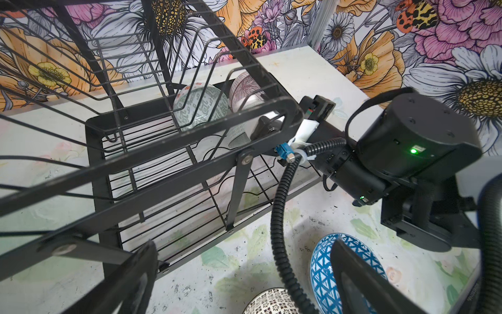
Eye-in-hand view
**If the robot turns its camera a little to the left, does the dish rack located at (x=164, y=185) move toward the middle of the view?
A. no B. yes**
B

**Which of the image's two halves, right or left, should you print if you want the part of the dish rack located at (x=164, y=185) out of the print?
A. left B. right**
B

